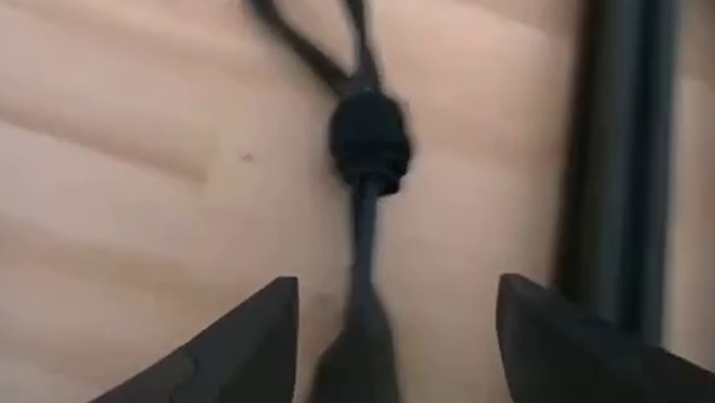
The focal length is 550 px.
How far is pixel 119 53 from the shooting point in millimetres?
140

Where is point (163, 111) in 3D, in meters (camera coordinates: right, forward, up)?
(-0.049, 0.139, 0.023)

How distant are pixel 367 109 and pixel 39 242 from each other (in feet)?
0.270

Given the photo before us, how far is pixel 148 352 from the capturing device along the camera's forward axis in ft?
0.404

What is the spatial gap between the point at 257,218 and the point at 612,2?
116 millimetres

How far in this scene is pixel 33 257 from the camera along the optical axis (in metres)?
0.124

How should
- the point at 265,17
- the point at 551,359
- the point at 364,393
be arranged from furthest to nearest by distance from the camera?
the point at 265,17
the point at 364,393
the point at 551,359

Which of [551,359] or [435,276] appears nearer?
[551,359]

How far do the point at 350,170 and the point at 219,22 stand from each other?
0.185 feet

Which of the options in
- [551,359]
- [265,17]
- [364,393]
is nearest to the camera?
[551,359]

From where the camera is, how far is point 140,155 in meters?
0.135

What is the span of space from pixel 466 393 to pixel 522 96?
83mm

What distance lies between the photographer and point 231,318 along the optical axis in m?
0.081

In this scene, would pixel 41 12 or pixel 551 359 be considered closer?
pixel 551 359

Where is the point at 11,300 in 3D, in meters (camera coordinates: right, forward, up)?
(-0.077, 0.121, -0.022)

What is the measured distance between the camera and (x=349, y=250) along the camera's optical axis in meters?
0.138

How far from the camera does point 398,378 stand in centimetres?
13.2

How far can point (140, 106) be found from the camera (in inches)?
5.43

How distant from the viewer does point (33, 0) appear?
0.140 m

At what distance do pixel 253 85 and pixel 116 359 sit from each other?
0.245ft

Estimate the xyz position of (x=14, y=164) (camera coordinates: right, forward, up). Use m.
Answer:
(-0.081, 0.129, 0.009)

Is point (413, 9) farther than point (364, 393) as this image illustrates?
Yes
